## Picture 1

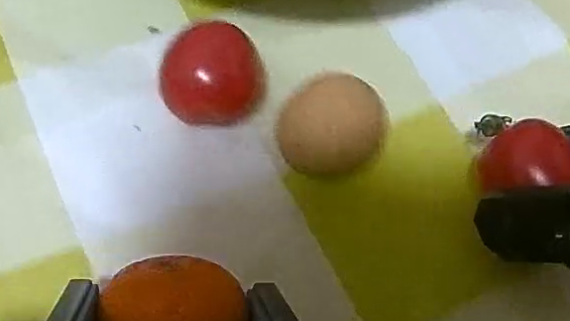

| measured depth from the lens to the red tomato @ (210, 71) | 19.7 cm |
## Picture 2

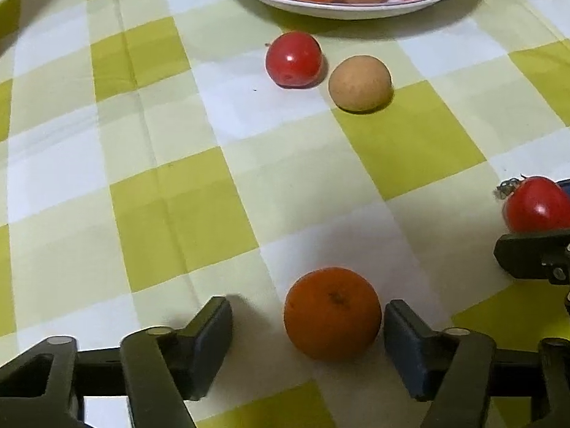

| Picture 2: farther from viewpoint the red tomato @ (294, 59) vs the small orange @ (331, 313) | The red tomato |
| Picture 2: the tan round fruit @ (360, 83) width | 3.1 cm |
